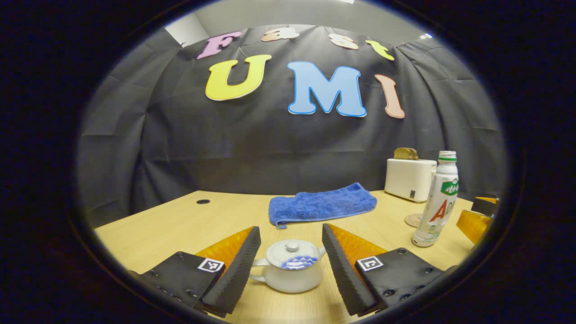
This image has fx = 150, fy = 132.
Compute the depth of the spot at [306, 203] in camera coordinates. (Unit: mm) 427
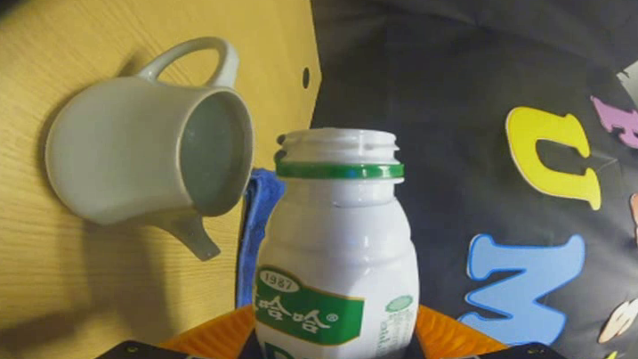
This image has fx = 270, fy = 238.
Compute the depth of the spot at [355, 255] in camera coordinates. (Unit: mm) 76
